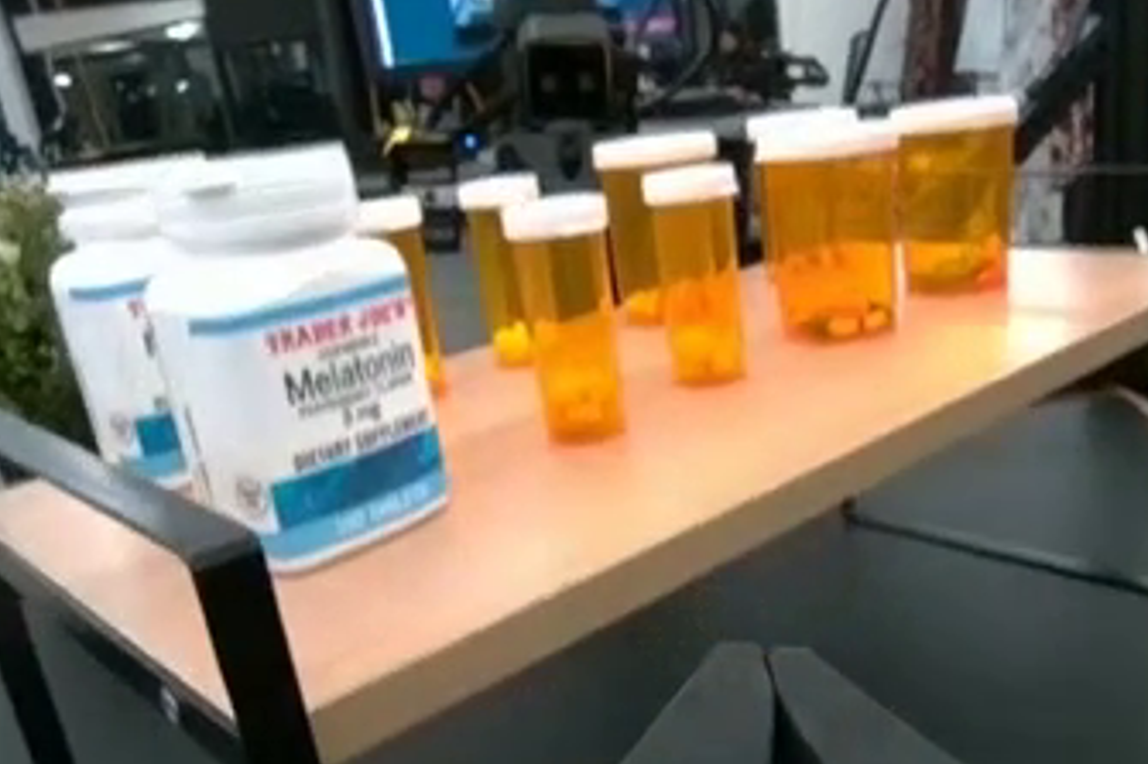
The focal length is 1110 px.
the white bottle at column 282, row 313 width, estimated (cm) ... 5.1
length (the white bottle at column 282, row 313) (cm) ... 8.3
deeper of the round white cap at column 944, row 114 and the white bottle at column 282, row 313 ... round white cap
